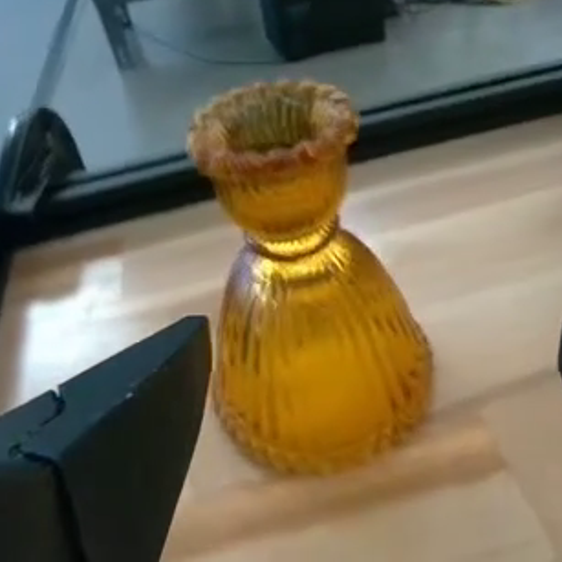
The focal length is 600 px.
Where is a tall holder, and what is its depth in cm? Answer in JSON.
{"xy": [323, 357], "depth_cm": 15.6}
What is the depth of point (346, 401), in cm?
16.0
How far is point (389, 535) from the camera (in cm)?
15.0
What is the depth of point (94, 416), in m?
0.067
